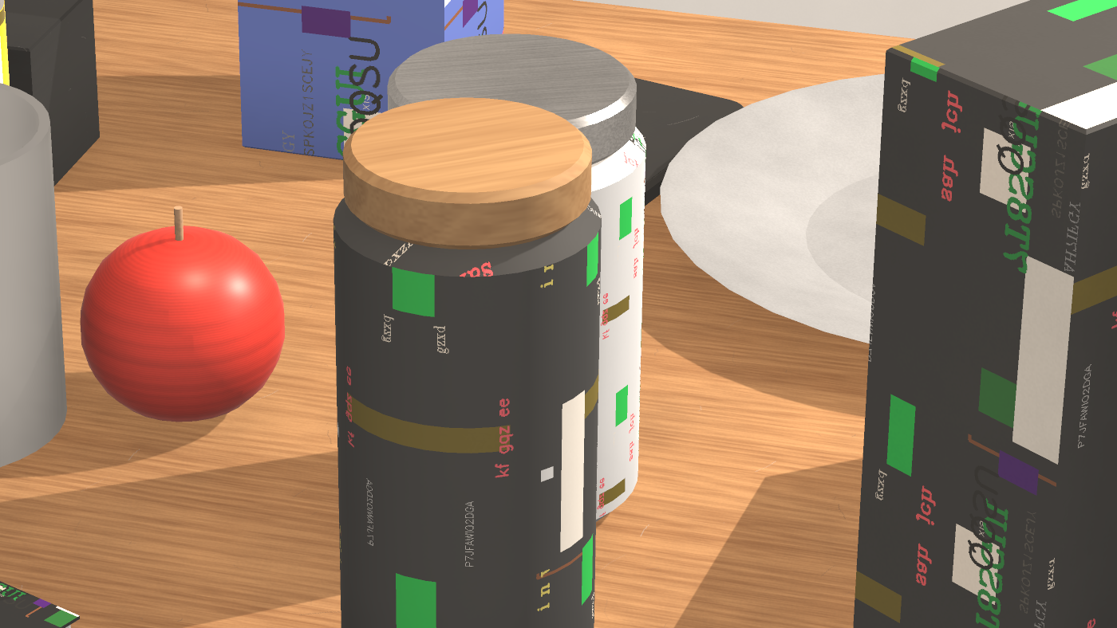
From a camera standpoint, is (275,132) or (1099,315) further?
(275,132)

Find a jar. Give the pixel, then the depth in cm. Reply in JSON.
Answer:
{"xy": [467, 368], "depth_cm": 85.6}

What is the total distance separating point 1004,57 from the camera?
765 millimetres

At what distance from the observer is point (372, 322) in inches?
33.89

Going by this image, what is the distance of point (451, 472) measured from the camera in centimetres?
87.0

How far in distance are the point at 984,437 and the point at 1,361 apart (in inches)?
13.62

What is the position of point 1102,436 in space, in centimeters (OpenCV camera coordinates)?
(11.9, 2.7, 77.3)

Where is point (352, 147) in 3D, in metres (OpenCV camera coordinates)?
(-0.050, -0.040, 0.863)

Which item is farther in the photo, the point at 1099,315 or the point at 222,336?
the point at 222,336

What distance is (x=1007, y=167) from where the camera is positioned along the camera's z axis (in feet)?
2.467

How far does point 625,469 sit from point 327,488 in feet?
0.290

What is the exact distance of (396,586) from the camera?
890 millimetres

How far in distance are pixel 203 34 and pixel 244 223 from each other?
0.548 feet

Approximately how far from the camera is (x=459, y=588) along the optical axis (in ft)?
2.902

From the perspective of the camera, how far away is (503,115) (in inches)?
34.71

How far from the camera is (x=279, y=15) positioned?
3.963ft

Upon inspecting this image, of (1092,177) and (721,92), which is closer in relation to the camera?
(1092,177)

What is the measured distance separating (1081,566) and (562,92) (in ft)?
0.775
